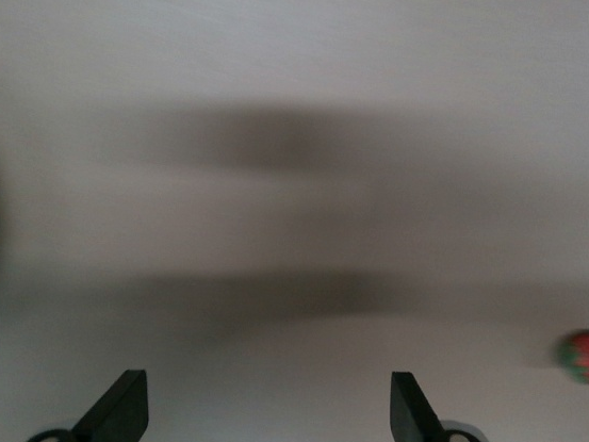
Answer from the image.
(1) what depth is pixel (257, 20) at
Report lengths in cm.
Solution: Approximately 19.4 centimeters
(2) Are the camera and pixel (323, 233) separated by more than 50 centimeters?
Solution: No
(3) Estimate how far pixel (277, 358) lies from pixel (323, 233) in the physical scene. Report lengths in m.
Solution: Approximately 0.088 meters
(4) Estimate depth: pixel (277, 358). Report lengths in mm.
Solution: Approximately 259 millimeters
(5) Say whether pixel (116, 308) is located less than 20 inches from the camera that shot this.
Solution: Yes
